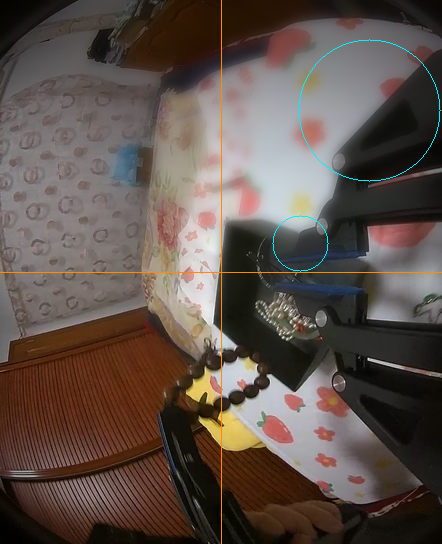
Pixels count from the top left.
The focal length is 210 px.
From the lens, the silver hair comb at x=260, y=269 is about 23.0 centimeters away.
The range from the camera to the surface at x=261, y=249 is 23.0 centimeters.
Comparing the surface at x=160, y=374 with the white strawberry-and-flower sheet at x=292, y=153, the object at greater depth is the surface at x=160, y=374.
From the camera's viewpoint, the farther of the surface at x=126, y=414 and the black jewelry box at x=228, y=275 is the surface at x=126, y=414.
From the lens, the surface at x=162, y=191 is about 102.1 centimeters away.
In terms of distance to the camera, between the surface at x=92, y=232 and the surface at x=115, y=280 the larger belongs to the surface at x=115, y=280.
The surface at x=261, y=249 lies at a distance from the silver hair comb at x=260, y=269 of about 2.3 centimeters.
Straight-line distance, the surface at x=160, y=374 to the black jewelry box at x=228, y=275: 98.6 centimeters.
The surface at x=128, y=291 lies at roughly 209.5 centimeters from the camera.
